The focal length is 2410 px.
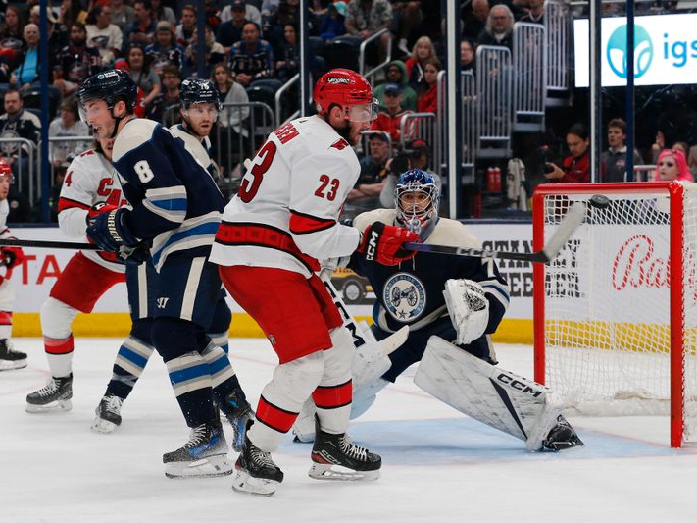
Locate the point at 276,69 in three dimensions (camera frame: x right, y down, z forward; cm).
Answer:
(-55, -149, 1872)

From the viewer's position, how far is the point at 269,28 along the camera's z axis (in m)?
19.4

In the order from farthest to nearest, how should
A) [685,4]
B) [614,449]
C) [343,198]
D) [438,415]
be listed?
1. [685,4]
2. [438,415]
3. [614,449]
4. [343,198]

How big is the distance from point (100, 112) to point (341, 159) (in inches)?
49.7

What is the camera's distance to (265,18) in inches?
777

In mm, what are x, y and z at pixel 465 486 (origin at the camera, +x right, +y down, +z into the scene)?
(310, 596, 6416)

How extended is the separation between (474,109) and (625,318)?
607 cm

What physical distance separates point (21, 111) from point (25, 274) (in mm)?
3040

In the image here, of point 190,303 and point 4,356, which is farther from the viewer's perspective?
point 4,356

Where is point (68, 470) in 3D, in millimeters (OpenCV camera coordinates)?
(-807, 601, 6948)

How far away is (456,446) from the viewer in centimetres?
764

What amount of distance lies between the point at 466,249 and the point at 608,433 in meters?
1.75

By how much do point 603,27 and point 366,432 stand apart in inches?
339

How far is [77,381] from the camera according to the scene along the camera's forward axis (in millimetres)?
11031

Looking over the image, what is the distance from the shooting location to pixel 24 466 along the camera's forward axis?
7.09 meters

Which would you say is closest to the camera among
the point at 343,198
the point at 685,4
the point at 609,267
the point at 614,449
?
the point at 343,198

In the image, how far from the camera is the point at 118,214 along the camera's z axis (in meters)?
6.75

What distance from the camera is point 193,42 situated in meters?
19.4

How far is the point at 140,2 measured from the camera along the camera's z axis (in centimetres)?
2044

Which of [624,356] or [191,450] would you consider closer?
[191,450]

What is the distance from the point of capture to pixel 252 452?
6213 mm

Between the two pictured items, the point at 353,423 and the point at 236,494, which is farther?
the point at 353,423

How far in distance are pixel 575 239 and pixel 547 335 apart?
44.6 inches
